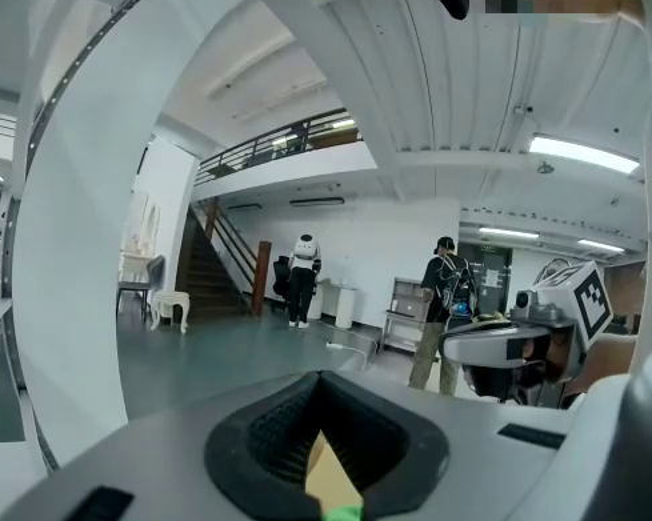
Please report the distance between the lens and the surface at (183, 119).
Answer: 3.96 m.
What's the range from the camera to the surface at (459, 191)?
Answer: 3.04 m.
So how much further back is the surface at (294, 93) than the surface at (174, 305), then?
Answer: 2.39 m.
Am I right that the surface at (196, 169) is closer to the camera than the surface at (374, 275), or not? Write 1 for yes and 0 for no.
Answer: 1
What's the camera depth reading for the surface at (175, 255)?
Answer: 1.97 m.
